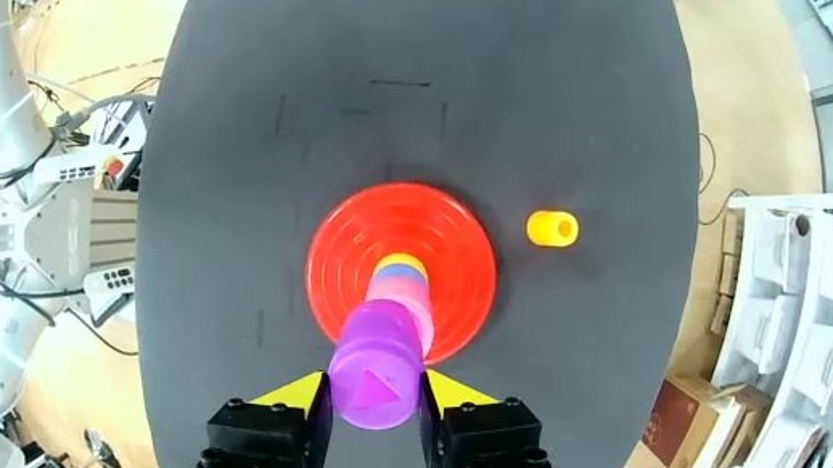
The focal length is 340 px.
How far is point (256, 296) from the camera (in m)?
0.331
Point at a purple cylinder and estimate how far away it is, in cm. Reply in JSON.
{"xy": [375, 369], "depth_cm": 10.6}
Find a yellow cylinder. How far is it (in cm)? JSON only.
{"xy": [550, 227], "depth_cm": 25.6}
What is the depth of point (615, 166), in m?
0.278
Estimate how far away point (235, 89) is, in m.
0.310
